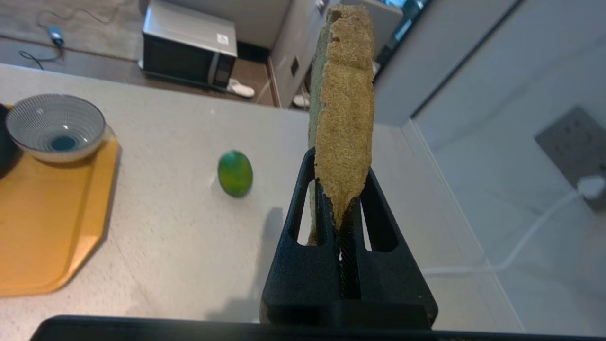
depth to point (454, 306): 25 in.
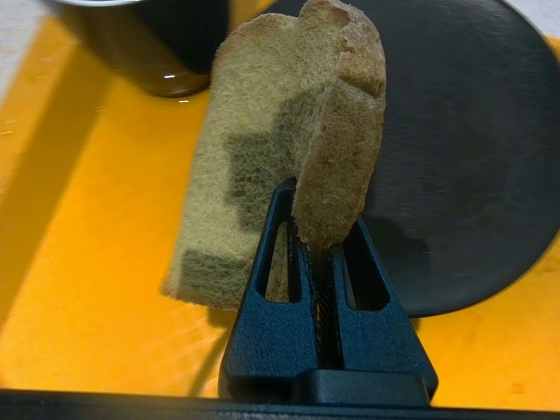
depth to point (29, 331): 8 in.
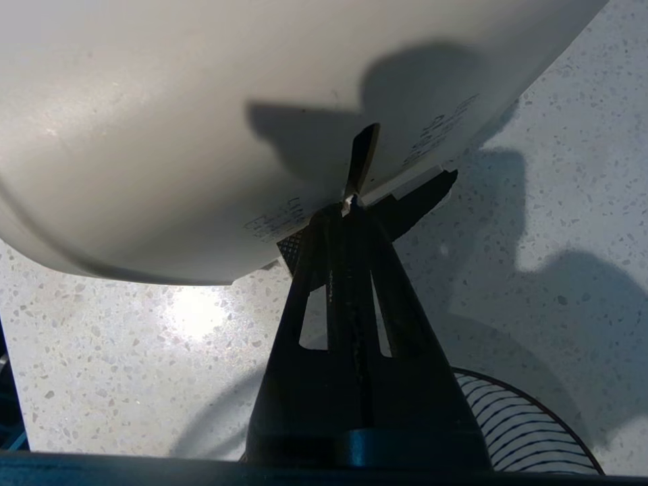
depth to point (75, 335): 8 in.
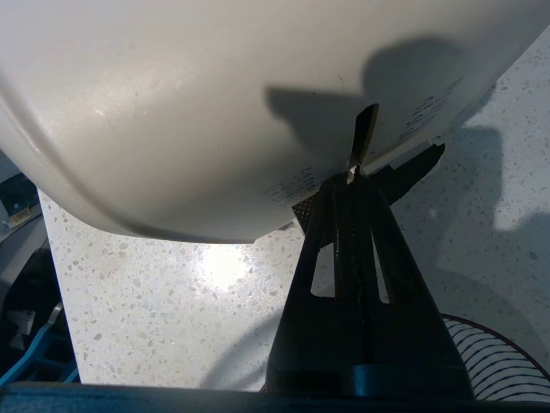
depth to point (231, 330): 9 in.
